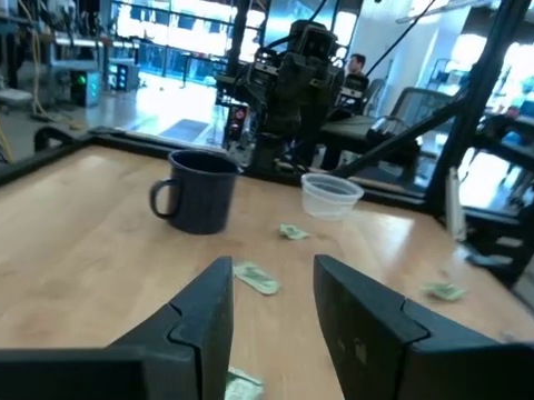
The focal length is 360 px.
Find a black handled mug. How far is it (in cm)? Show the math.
Position in the image: (208, 203)
Edges: (157, 182), (230, 200)
Size in the image = √((230 - 157)² + (200 - 182)²) = 75 px
Physical size ≈ 10.0 cm
Depth = focal length × physical size / size in the image = 360 × 10.0 / 75 = 48.0 cm
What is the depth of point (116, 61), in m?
4.489
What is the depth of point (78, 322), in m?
0.306
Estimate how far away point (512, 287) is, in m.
0.521
